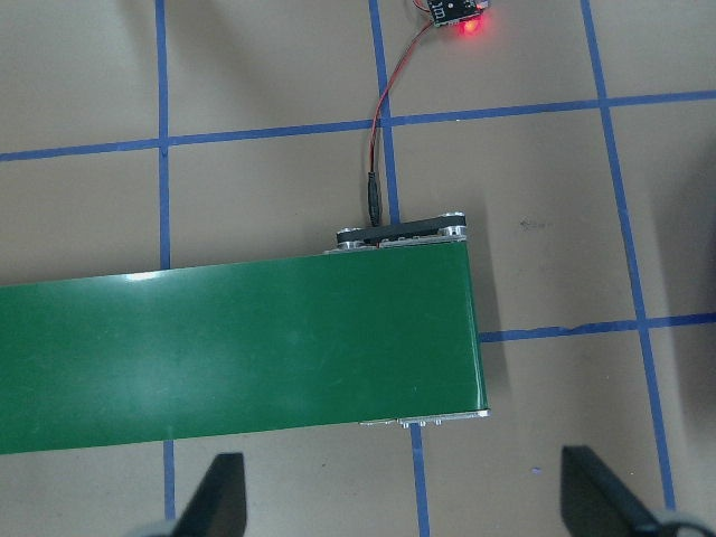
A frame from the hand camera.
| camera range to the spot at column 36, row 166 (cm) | 54.3 |
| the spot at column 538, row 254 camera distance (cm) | 52.7 |
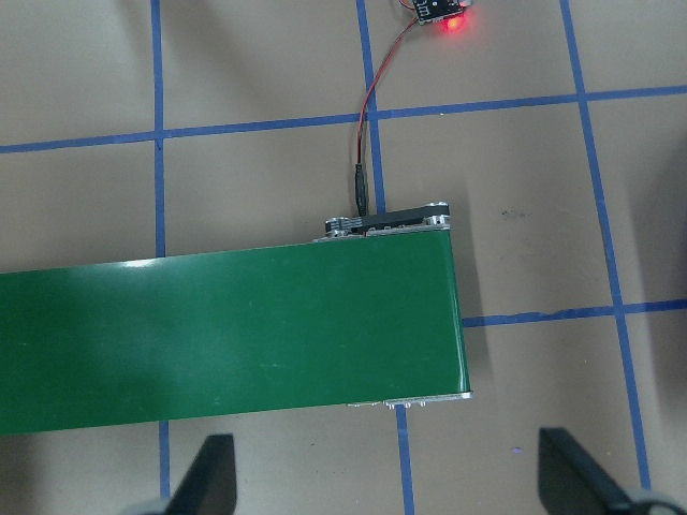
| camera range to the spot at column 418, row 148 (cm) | 54.0 |
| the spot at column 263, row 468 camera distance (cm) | 49.7 |
